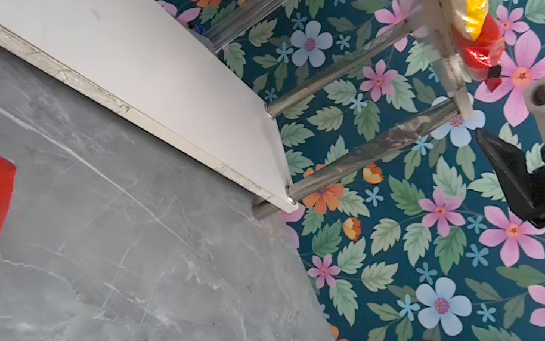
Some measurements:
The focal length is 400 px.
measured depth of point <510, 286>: 0.643 metres.
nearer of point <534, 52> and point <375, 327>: Point <534, 52>.
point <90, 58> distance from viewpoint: 0.356 metres.
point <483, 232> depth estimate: 0.659 metres.
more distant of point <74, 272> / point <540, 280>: Point <540, 280>.
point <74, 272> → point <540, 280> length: 0.652 metres.
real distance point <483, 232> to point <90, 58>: 0.624 metres.
